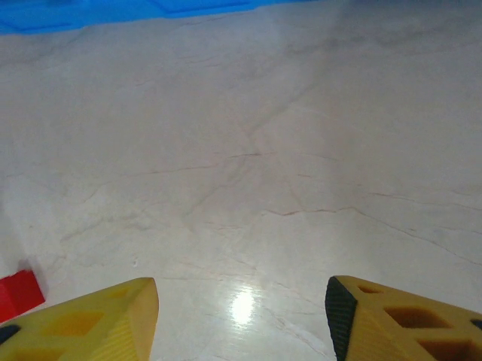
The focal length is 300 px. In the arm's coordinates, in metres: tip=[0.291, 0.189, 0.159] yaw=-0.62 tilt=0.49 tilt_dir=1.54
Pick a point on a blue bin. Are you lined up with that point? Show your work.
Blue bin: at (22, 16)
Going straight down, the gripper lands at: (294, 216)
Gap right in the image ~ -0.213 m
Gap up in the image ~ 0.164 m
Image right, in the arm's axes = (cos(yaw), sin(yaw)) = (cos(-0.62), sin(-0.62)) = (0.814, -0.581)
Image up, in the arm's axes = (-sin(yaw), cos(yaw)) = (0.581, 0.814)
Move = gap right * image right + gap up * image up = -0.213 * (0.814, -0.581) + 0.164 * (0.581, 0.814) = (-0.078, 0.257) m
Target = tip + move = (0.291, 0.189) + (-0.078, 0.257) = (0.213, 0.446) m
Distance to move = sqrt((-0.078)**2 + 0.257**2) = 0.269 m
Lined up (within 0.02 m)? 0.269 >= 0.02, so no
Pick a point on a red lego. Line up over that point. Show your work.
Red lego: at (20, 293)
Going straight down, the gripper lands at: (294, 216)
Gap right in the image ~ -0.286 m
Gap up in the image ~ -0.094 m
Image right, in the arm's axes = (cos(yaw), sin(yaw)) = (cos(-0.62), sin(-0.62)) = (0.814, -0.581)
Image up, in the arm's axes = (-sin(yaw), cos(yaw)) = (0.581, 0.814)
Move = gap right * image right + gap up * image up = -0.286 * (0.814, -0.581) + (-0.094) * (0.581, 0.814) = (-0.287, 0.090) m
Target = tip + move = (0.291, 0.189) + (-0.287, 0.090) = (0.004, 0.279) m
Distance to move = sqrt((-0.287)**2 + 0.090**2) = 0.301 m
Lined up already (within 0.02 m)? 0.301 >= 0.02, so no
